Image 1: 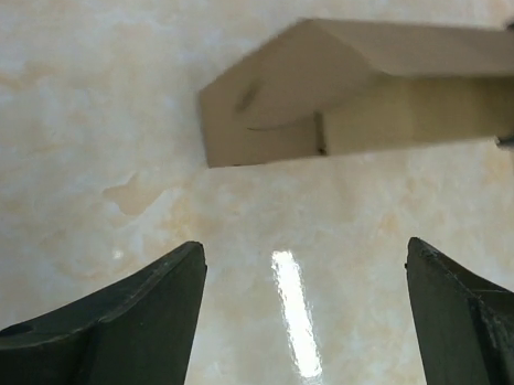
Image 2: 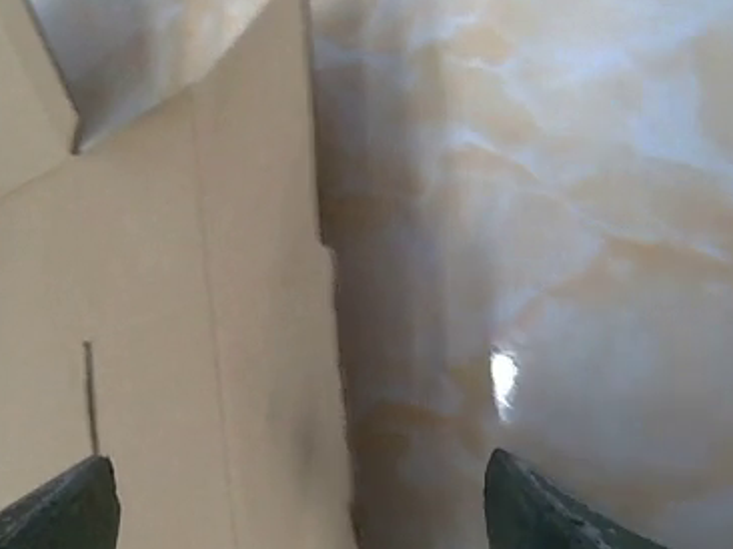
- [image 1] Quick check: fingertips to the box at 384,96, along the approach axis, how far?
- Roughly 0.085 metres
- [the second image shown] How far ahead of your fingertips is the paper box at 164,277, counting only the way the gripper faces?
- Roughly 0.080 metres
